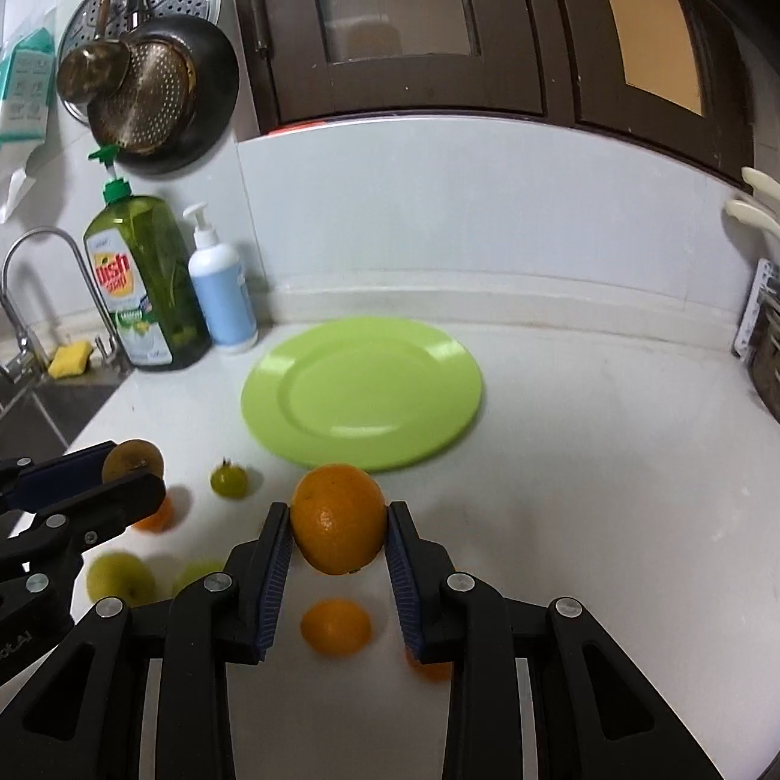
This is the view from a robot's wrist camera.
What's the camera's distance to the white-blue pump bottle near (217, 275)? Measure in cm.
36.7
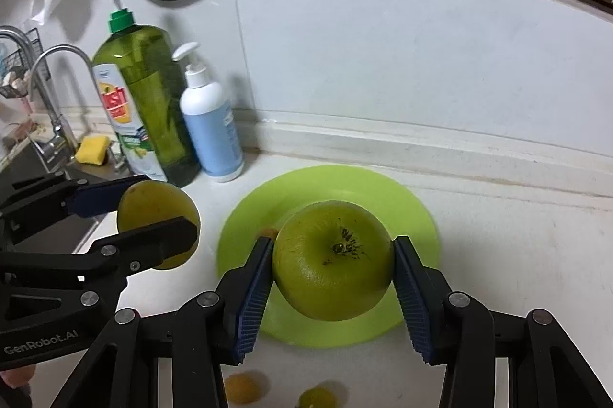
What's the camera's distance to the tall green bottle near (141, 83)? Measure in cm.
27.6
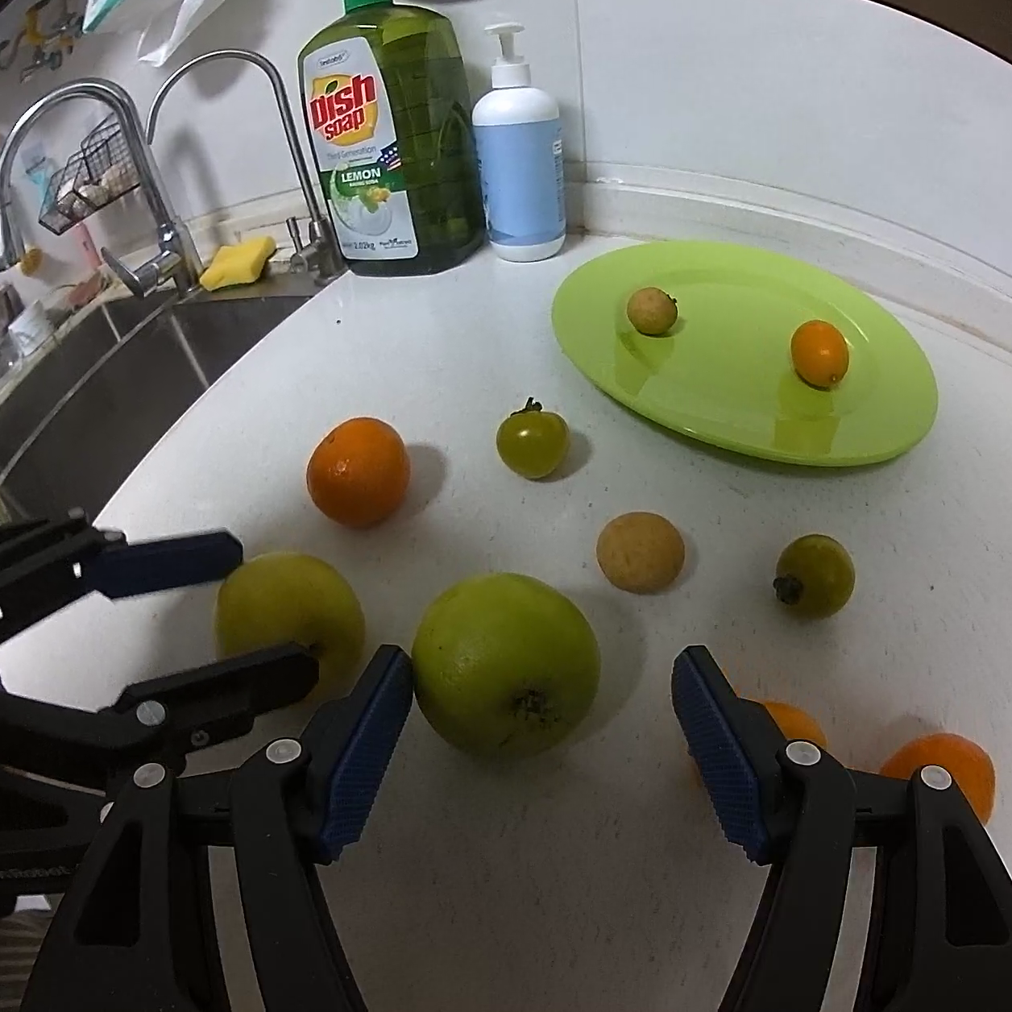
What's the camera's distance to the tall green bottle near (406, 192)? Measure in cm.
27.9
